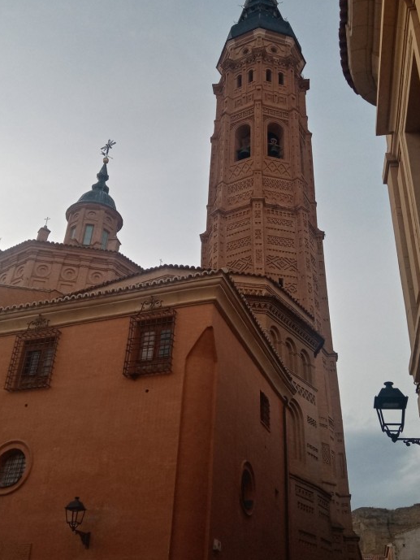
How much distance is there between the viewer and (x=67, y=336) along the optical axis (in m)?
12.6

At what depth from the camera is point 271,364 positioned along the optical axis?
15.9m

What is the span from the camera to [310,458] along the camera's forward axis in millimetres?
20426

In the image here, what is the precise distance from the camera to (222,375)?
38.0ft

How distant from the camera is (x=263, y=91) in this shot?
1242 inches

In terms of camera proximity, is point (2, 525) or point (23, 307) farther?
point (23, 307)

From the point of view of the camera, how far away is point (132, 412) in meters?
10.9

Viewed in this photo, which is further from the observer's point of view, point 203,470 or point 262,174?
point 262,174

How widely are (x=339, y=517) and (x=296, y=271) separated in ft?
32.4

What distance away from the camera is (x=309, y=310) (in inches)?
973

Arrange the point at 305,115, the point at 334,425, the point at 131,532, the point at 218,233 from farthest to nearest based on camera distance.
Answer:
1. the point at 305,115
2. the point at 218,233
3. the point at 334,425
4. the point at 131,532

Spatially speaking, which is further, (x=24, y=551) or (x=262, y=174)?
(x=262, y=174)

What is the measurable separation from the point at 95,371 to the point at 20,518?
281cm

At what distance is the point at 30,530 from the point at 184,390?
347cm

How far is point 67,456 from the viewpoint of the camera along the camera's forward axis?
1095 cm

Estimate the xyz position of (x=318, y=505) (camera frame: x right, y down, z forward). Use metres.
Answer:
(3.53, 7.26, 19.58)

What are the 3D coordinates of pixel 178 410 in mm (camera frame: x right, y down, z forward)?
(-553, 2278, 10627)

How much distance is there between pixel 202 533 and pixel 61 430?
11.0 ft

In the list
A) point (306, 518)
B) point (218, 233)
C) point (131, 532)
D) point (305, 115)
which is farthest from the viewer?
point (305, 115)

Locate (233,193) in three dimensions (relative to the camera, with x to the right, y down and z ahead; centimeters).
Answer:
(114, -416, 2852)

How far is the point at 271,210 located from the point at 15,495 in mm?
18869

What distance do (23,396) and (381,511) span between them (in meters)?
41.3

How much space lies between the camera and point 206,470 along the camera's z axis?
1021cm
